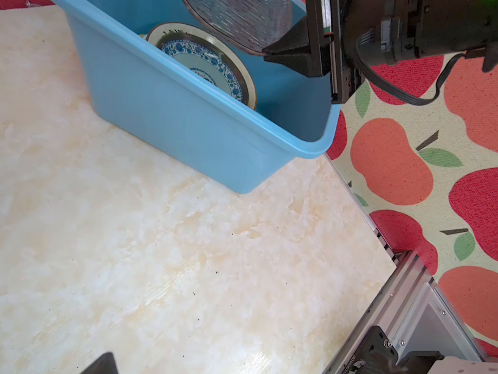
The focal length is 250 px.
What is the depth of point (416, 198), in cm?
52.6
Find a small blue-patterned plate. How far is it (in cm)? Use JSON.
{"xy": [187, 43], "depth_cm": 40.6}
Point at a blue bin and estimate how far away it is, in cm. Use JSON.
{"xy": [236, 142], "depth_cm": 30.3}
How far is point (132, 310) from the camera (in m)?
0.332
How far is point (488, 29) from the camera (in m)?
0.169
